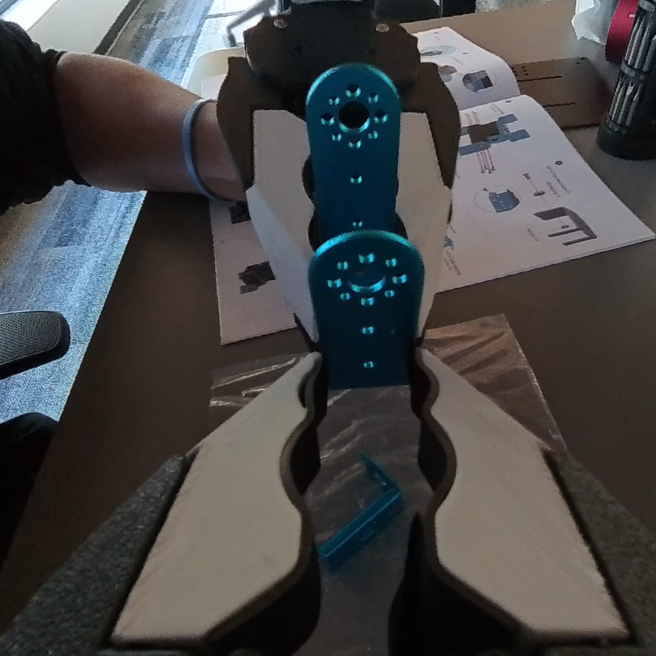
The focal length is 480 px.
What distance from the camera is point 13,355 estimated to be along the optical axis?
51.4 cm

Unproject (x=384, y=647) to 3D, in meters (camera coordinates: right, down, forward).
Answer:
(0.022, 0.126, 0.168)

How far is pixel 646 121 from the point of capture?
352 millimetres

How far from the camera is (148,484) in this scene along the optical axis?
0.284 feet

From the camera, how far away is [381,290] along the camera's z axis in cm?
12.1

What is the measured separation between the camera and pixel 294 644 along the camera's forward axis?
69mm

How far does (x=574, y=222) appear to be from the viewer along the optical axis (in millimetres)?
329

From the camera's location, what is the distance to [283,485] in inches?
3.30

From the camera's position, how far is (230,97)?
21.1cm

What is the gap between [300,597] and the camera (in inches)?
2.61
